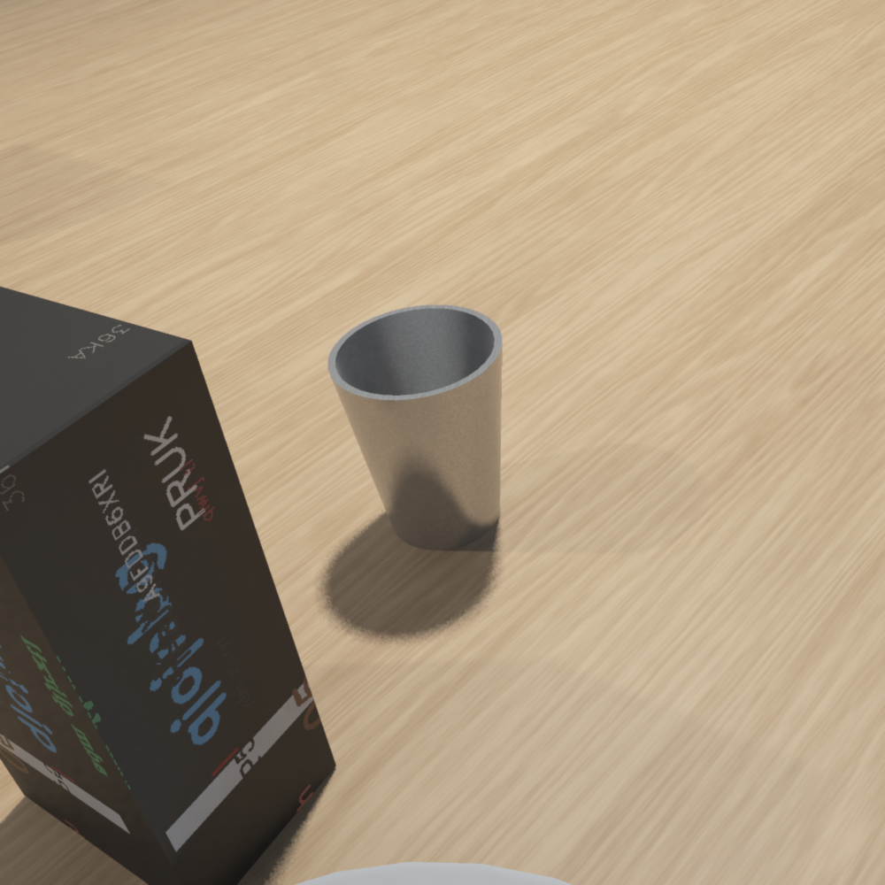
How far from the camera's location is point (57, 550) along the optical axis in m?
0.23

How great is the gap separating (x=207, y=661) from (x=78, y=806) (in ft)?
0.26

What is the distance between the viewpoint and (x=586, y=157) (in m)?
0.74

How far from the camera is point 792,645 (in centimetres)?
36.2

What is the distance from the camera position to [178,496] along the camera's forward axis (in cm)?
25.7

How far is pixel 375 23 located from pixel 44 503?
3.358ft

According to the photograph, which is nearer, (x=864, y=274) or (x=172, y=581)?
(x=172, y=581)

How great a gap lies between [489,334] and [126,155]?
2.002ft

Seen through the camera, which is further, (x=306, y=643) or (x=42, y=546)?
(x=306, y=643)

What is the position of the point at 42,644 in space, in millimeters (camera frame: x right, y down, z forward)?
(-94, 47, 239)

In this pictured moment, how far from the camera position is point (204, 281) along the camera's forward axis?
0.67 meters

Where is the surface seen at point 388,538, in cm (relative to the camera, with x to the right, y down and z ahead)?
(-2.3, 4.1, 43.9)

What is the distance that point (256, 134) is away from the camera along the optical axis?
89.0 cm

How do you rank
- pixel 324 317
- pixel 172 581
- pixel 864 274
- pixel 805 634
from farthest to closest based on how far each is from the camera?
pixel 324 317 → pixel 864 274 → pixel 805 634 → pixel 172 581

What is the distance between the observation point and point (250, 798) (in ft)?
1.03

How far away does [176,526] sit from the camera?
0.849ft

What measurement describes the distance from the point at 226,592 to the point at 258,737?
5.6 cm

